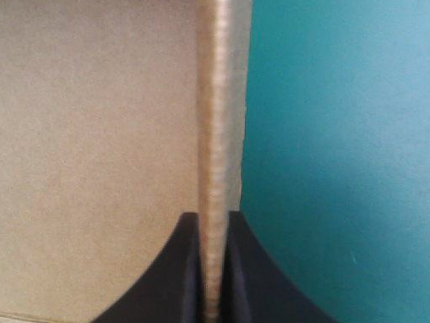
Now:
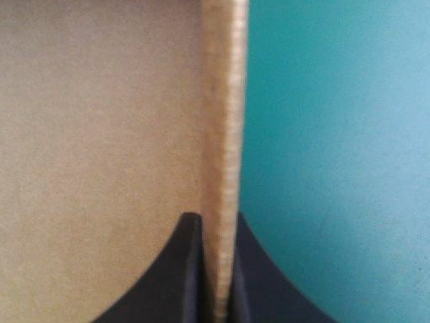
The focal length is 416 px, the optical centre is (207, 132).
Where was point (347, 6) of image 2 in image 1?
out of view
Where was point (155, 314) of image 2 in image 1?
on the gripper
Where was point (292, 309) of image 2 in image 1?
on the gripper
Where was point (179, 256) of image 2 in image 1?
on the gripper
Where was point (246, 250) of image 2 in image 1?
on the gripper
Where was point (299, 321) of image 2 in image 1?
on the gripper
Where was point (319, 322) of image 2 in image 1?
on the gripper
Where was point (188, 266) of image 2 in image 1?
on the gripper
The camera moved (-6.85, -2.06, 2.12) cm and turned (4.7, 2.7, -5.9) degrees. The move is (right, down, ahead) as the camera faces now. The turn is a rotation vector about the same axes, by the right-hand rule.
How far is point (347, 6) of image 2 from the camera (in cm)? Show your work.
In image 1: out of view, so can't triangulate
Depth by eye ~ 43.2 cm
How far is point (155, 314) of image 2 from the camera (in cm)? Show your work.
In image 1: it moves with the camera, so can't triangulate
Depth by eye ~ 7.0 cm
